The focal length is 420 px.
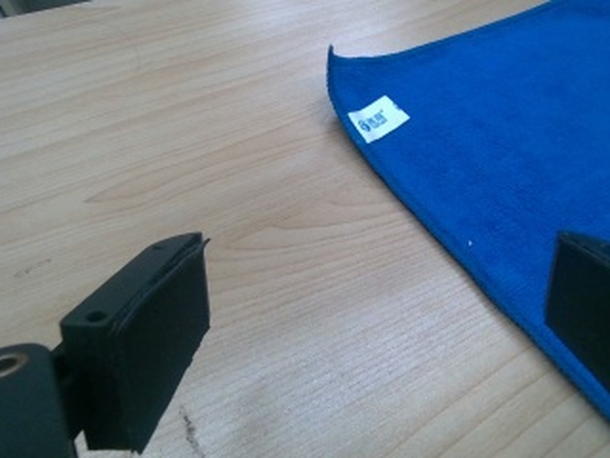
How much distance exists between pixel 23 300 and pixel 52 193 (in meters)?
0.06

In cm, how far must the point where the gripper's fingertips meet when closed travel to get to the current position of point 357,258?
7.1

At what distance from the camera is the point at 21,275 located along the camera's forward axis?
18.0cm

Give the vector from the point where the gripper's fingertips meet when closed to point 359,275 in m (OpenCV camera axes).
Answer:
(0.007, 0.013, 0.066)

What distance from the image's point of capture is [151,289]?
74mm

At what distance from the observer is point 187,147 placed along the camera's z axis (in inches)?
8.70

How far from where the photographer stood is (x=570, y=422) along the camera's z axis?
0.14 m

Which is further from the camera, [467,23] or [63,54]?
[467,23]

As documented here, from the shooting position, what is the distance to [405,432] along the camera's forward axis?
144 mm

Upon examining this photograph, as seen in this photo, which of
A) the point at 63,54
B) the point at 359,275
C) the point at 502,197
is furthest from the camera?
the point at 63,54

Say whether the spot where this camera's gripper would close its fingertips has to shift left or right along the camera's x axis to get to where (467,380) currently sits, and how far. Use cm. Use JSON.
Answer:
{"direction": "right", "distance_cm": 4.5}

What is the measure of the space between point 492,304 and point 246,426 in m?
0.11

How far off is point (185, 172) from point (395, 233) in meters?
0.11

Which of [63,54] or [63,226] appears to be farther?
[63,54]

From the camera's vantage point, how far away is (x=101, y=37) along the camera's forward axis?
0.28 m

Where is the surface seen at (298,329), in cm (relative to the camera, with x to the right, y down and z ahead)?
(-0.2, 4.0, 16.5)

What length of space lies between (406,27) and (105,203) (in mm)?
229

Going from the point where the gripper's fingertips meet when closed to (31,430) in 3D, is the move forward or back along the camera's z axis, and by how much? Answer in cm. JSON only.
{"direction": "back", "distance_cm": 6.3}

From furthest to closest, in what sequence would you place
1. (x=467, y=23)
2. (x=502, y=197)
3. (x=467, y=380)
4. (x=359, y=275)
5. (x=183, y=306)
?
(x=467, y=23) → (x=502, y=197) → (x=359, y=275) → (x=467, y=380) → (x=183, y=306)

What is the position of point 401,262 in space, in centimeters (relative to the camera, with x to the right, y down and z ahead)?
(4.3, 1.5, 18.2)

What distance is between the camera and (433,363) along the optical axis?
157 millimetres

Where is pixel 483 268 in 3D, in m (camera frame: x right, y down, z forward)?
(0.079, 0.017, 0.178)

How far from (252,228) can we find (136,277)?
11.6 cm

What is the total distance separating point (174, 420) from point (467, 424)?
0.342 feet

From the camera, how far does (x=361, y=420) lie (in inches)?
5.75

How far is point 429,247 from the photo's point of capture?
18.6cm

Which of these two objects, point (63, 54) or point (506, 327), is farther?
point (63, 54)
